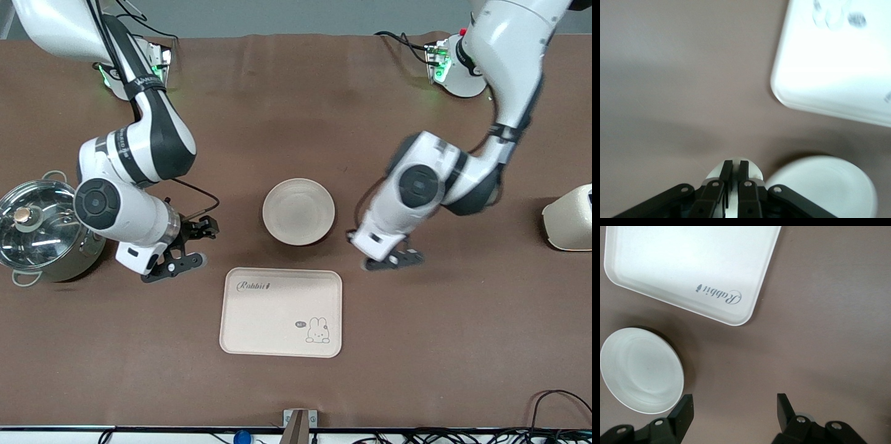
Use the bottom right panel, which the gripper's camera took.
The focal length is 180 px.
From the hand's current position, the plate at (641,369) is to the left.
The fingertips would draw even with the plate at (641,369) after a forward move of 23.0 centimeters.
